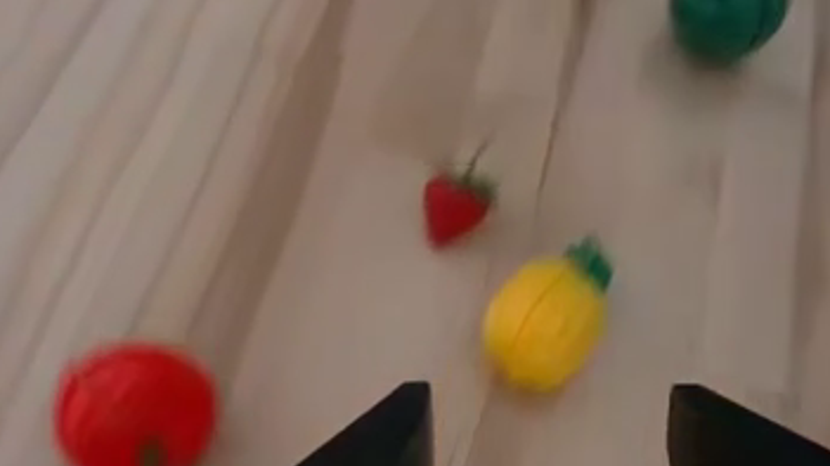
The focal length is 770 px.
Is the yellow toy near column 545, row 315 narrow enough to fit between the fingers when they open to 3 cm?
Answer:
No
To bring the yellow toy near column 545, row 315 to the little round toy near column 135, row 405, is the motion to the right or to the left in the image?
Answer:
Left
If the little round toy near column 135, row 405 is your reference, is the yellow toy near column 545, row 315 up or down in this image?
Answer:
Up
